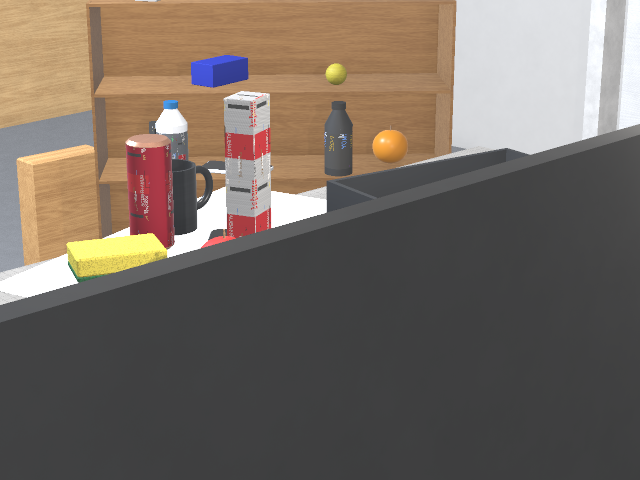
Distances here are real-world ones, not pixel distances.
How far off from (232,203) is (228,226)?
2.9cm

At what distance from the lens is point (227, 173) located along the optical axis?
1.424 m

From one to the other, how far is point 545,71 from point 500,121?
28.9 centimetres

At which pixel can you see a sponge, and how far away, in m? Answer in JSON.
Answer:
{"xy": [112, 255], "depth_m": 1.411}

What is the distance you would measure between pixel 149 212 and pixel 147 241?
45 millimetres

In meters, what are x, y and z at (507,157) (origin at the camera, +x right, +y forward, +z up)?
(0.267, 1.802, 0.117)

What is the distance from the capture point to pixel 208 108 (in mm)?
2730

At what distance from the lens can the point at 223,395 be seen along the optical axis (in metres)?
0.709

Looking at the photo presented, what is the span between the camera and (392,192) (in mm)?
1701

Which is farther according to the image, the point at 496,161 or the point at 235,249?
the point at 496,161

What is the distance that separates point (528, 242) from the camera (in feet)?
2.903

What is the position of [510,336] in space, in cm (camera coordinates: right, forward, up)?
(13.5, 89.6, -6.8)

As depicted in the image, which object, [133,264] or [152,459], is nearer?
[152,459]

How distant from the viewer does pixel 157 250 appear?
1428 mm

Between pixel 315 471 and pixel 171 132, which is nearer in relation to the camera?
pixel 315 471

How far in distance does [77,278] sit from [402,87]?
1.307 metres

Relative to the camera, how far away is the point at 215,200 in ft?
5.627

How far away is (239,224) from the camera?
143.7cm
